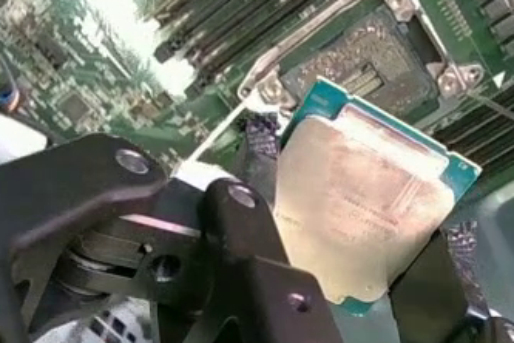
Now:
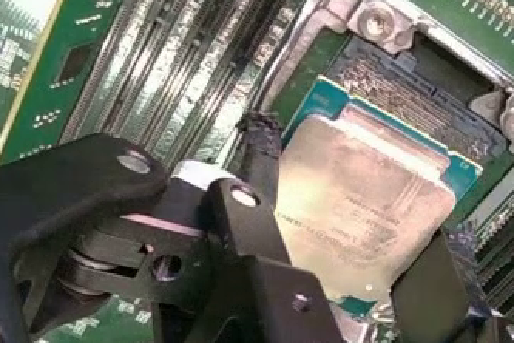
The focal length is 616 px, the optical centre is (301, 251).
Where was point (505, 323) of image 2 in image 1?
on the gripper
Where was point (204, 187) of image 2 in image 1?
on the gripper
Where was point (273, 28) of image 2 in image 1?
out of view
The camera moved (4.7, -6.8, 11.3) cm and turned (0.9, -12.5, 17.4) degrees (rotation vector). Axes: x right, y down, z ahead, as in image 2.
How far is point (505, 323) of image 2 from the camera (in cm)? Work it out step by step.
Match in image 1: it moves with the camera, so can't triangulate
Depth ≈ 12.3 cm
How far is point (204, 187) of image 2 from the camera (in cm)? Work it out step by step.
Match in image 1: it moves with the camera, so can't triangulate
Depth ≈ 11.8 cm
